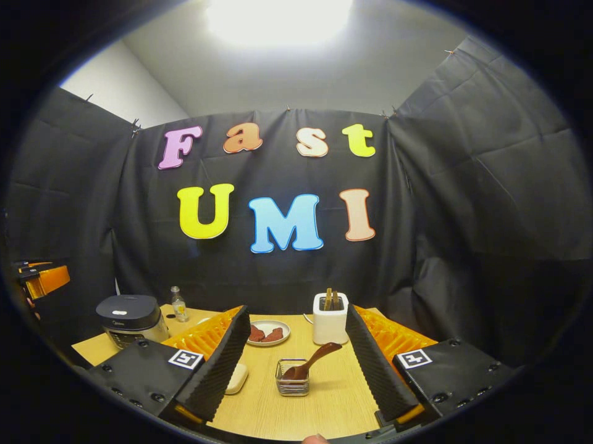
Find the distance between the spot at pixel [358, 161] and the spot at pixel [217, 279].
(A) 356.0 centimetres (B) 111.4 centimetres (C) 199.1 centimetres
B
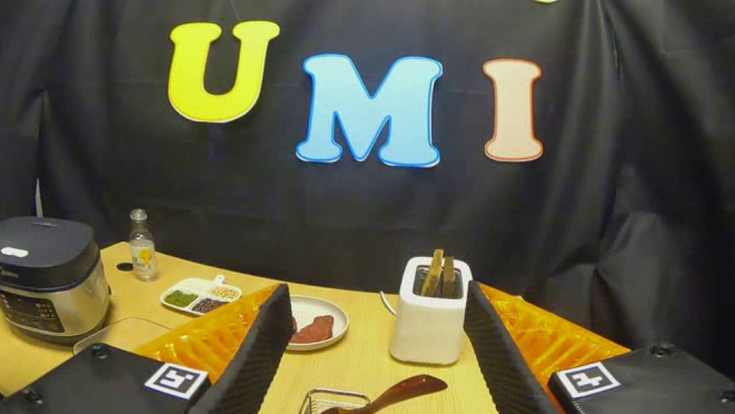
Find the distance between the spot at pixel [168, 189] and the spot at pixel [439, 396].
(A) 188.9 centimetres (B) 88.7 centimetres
B
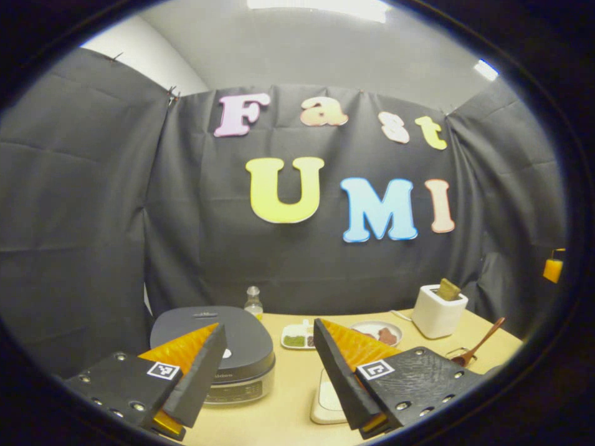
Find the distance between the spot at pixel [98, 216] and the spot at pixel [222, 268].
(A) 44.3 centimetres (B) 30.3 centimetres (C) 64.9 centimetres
C
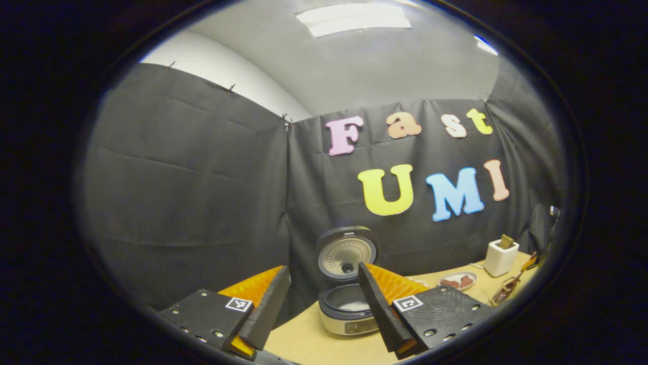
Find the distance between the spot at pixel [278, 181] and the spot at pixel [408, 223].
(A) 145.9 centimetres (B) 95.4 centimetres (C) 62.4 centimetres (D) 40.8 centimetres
B
